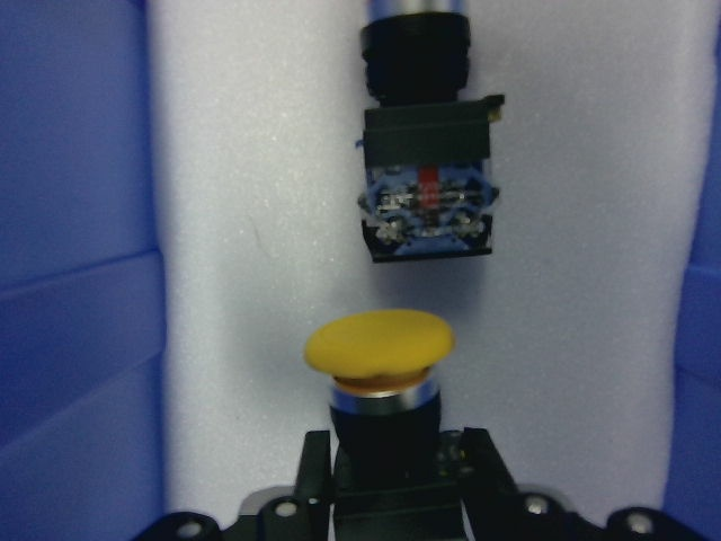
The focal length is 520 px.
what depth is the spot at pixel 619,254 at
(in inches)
It's about 6.6 in away.

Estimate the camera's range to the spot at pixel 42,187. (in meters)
That's 0.113 m.

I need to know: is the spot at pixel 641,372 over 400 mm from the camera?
no

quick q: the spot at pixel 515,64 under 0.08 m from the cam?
no

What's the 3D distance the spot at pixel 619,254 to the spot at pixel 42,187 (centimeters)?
Around 16.1 cm.

